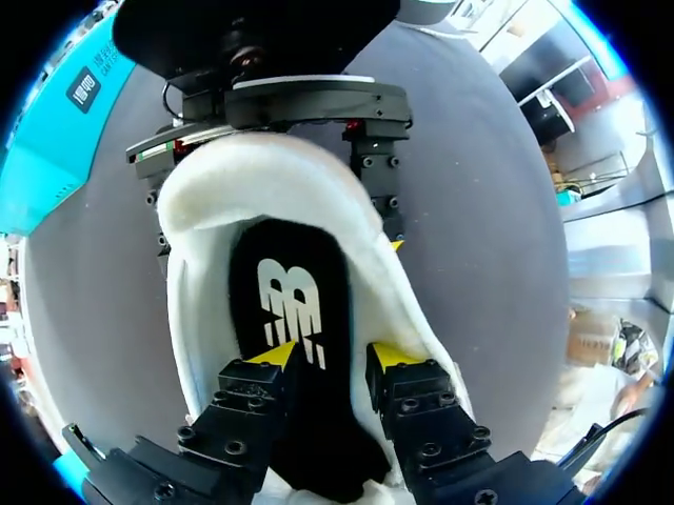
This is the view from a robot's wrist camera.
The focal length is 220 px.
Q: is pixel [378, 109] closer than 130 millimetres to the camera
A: yes
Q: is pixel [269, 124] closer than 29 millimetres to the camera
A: no
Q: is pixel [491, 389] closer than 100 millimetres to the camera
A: no
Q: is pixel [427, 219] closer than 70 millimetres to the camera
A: no
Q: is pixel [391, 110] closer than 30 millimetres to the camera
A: no
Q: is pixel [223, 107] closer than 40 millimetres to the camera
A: no
